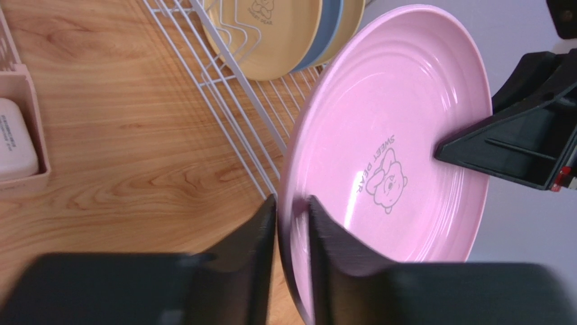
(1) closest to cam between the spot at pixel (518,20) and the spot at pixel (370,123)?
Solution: The spot at pixel (370,123)
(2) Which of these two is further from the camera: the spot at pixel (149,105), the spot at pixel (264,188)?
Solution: The spot at pixel (264,188)
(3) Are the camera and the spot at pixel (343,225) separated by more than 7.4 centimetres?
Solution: Yes
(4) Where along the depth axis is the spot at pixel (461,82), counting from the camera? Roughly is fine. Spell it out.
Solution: Twenty centimetres
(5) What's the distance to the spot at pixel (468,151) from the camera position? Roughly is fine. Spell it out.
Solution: Twenty-one centimetres
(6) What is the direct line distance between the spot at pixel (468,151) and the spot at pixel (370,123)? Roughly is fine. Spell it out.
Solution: Nine centimetres
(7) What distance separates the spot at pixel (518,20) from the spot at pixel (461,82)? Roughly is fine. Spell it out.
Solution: Fifty-nine centimetres
